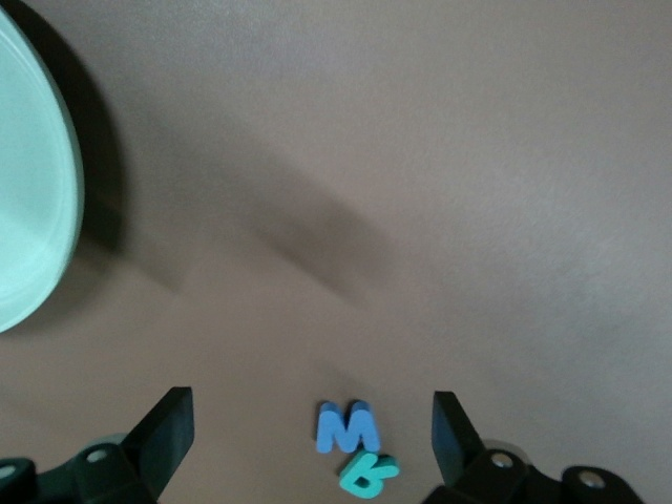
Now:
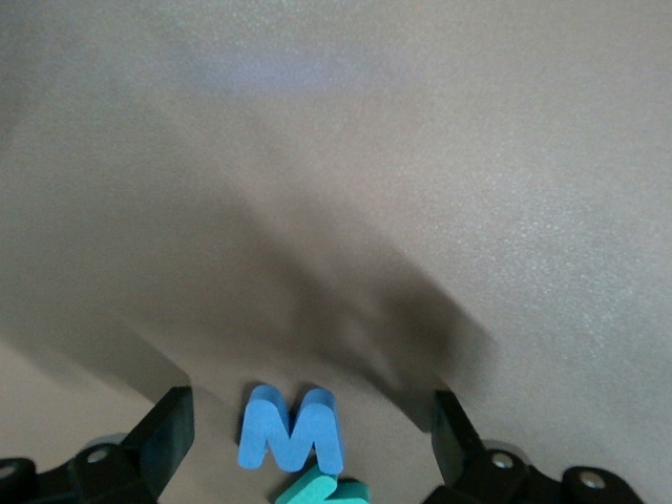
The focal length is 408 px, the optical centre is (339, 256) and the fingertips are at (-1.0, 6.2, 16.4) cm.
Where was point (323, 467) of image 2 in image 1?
[368, 448]
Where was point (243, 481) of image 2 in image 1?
[320, 462]
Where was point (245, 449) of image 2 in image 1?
[320, 442]
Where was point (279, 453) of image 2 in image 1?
[341, 441]
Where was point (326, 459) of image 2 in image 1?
[369, 443]
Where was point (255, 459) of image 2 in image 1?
[327, 447]
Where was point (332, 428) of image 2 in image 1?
[370, 423]
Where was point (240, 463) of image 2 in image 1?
[318, 451]
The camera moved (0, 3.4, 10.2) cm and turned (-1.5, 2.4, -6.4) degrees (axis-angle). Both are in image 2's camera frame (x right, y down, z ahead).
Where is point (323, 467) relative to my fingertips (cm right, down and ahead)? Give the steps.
Match in image 1: (368, 448)
Lens distortion: small
Corrected for the turn = (368, 448) rotated by (1.5, -2.4, 6.4) degrees = (330, 436)
Shift in y = 436 - 467 = -31 px
Pixels from centre = 436 - 256 = 180 px
Depth = (focal length * move down - pixels from centre * move ahead) / shift = (408 * 3.4 - 180 * 10.2) / (-31) = (1387.2 - 1836) / (-31) = -448.8 / (-31) = 14.5 cm
Right of the camera = (x - centre x) * depth / focal length = (323 - 339) * 14.5 / 408 = -0.6 cm
Down from the camera = (y - centre y) * depth / focal length = (467 - 256) * 14.5 / 408 = 7.5 cm
Offset = (right, down, depth) - fingertips = (-0.6, 7.5, 14.5) - (-1.0, 6.2, 16.4) = (0.4, 1.3, -1.9) cm
Would closing now pinch that exact spot? maybe
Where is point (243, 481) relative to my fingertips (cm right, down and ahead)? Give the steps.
Match in image 1: (320, 462)
Lens distortion: small
Corrected for the turn = (320, 462) rotated by (1.5, -2.4, 6.4) degrees = (281, 445)
Shift in x = 281 - 243 = 38 px
Pixels from centre = 281 - 339 = -58 px
Depth = (focal length * move right - pixels from centre * move ahead) / shift = (408 * 0 - (-58) * 10.2) / 38 = (0 - (-591.6)) / 38 = 591.6 / 38 = 15.6 cm
Right of the camera = (x - centre x) * depth / focal length = (243 - 339) * 15.6 / 408 = -3.7 cm
Down from the camera = (y - centre y) * depth / focal length = (481 - 256) * 15.6 / 408 = 8.6 cm
Offset = (right, down, depth) - fingertips = (-3.7, 8.6, 15.6) - (-1.0, 6.2, 16.4) = (-2.7, 2.4, -0.8) cm
Would closing now pinch that exact spot? no
